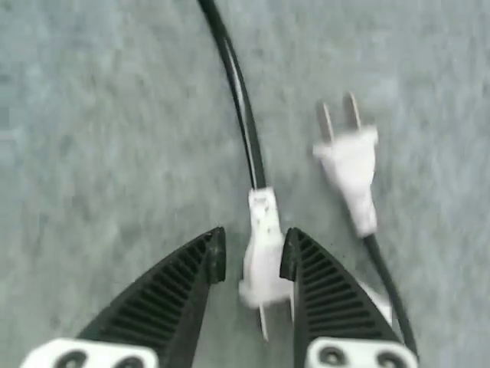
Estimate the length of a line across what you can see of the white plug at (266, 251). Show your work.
Physical size ≈ 6.1 cm
Edge pixels: (266, 188), (266, 340)
Size in the image = 340 - 188 = 152 px
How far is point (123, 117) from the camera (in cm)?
11.6
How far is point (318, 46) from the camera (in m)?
0.14
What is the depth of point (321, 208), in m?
0.14
